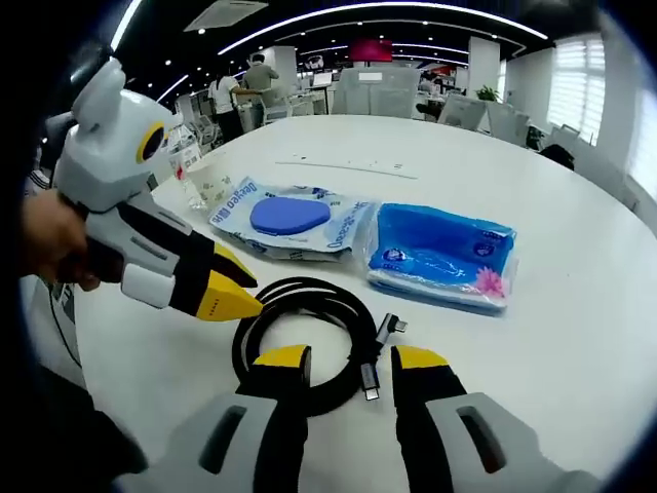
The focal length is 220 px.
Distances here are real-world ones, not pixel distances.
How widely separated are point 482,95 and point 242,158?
352.6 cm

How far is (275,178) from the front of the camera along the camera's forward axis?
0.39 metres

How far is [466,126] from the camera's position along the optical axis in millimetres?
1206

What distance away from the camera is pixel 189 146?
0.27 m

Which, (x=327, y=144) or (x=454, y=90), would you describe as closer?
(x=327, y=144)

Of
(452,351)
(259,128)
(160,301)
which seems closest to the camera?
(160,301)

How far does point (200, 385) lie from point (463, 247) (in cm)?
26.7

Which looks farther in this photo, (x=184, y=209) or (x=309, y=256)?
(x=184, y=209)

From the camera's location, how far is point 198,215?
12.45 inches

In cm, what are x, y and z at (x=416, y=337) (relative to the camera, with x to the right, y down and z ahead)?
(6.1, 7.4, 16.7)

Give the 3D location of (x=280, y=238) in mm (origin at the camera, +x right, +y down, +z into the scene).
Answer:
(-72, -13, 240)

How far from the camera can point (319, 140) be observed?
1.830 ft

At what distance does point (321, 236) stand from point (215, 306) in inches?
5.76

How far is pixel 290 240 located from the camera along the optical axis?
23.6 cm

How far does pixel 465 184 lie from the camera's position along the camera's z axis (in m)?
0.36

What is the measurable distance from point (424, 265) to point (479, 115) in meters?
1.60

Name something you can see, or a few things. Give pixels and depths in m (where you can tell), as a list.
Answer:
- clear plastic cup [210,185]
- blue tissue pack [441,252]: 0.185 m
- blue lid [293,221]: 0.256 m
- cable [360,327]

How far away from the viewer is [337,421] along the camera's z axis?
0.395 ft
